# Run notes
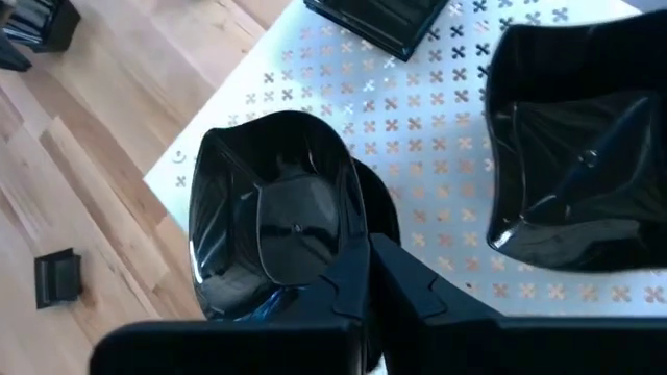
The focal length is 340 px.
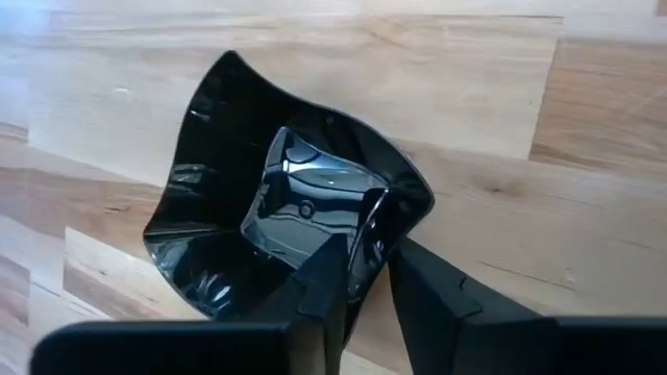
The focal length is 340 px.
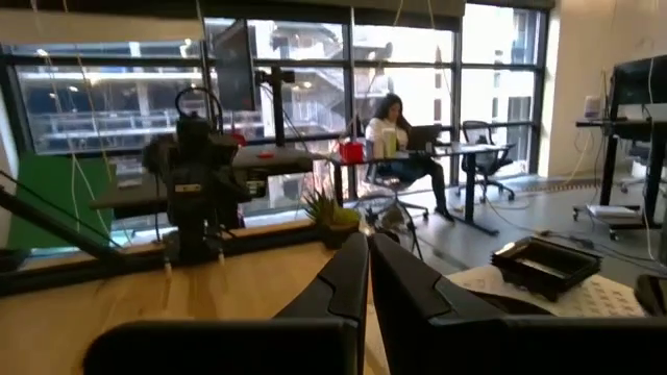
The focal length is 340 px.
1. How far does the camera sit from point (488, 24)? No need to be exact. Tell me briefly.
Maybe 4205 millimeters.
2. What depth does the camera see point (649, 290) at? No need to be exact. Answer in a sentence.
That's 212 millimeters.
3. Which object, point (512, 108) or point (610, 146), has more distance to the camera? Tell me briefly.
Probably point (512, 108).
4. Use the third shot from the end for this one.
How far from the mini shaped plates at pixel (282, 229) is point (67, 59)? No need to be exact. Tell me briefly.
505 millimeters
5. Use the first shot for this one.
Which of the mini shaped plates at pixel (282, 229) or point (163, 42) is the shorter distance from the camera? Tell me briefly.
Looks like the mini shaped plates at pixel (282, 229).
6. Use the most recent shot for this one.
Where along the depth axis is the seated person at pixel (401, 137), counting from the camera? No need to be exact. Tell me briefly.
About 2993 millimeters from the camera.
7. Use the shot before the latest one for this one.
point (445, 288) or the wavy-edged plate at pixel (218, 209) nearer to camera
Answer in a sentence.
It's point (445, 288).
